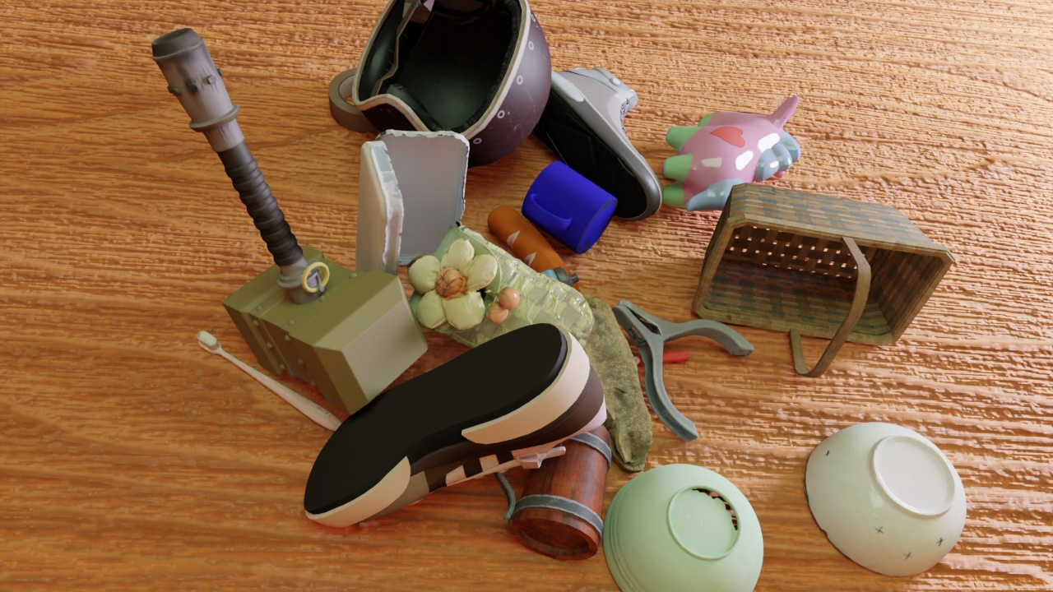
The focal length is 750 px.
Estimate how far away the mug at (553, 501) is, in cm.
70.0
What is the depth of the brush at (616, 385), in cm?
78.1
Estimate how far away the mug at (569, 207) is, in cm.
88.3
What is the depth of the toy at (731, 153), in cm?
95.7
